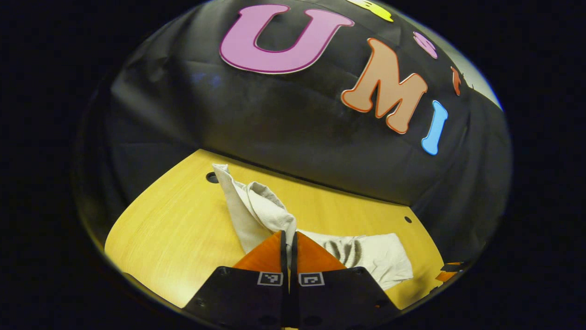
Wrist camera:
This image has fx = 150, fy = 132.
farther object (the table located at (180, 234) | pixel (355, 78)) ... Pixel (355, 78).
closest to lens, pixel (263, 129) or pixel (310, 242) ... Pixel (310, 242).
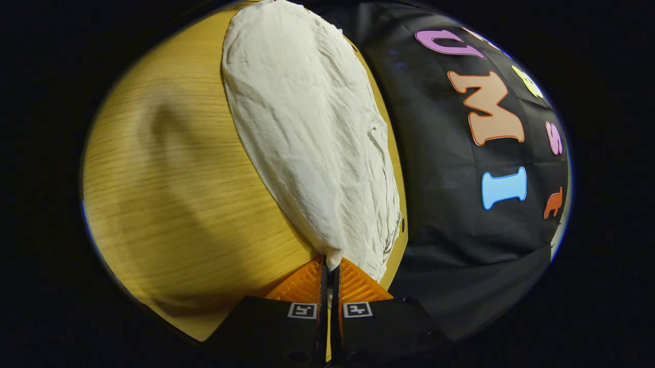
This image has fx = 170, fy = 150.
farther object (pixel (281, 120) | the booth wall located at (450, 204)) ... The booth wall located at (450, 204).
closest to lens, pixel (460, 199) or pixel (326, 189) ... Pixel (326, 189).
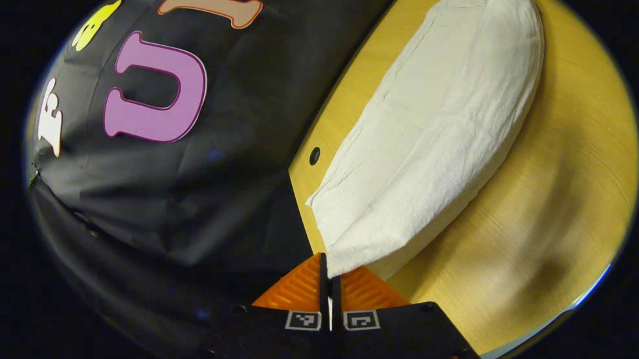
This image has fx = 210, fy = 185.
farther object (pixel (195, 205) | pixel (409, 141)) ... Pixel (195, 205).
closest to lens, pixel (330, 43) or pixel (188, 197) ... Pixel (330, 43).
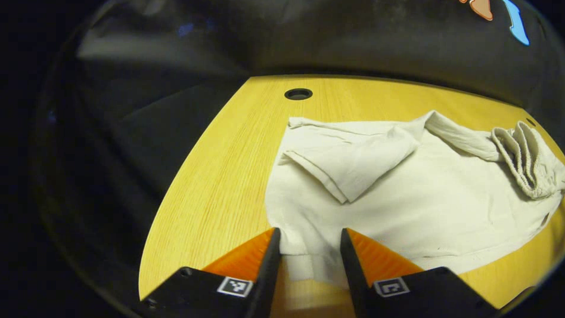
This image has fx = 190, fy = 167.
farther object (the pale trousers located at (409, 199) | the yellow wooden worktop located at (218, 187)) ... The yellow wooden worktop.
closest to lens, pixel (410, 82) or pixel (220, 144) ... Pixel (220, 144).
